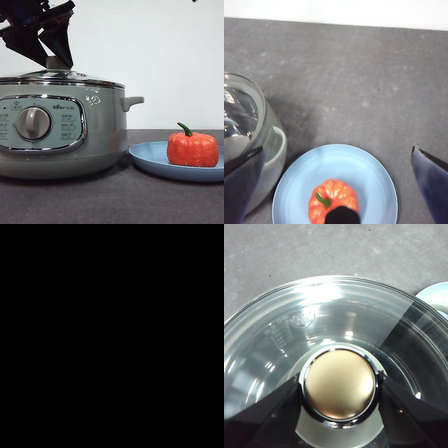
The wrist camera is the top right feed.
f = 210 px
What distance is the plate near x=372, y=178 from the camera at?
0.375 m
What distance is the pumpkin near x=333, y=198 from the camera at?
0.310 m
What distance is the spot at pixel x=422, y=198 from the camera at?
0.353 m
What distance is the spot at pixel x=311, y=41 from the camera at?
0.667 m
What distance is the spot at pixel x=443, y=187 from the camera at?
0.098 m
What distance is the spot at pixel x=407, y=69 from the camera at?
0.549 m
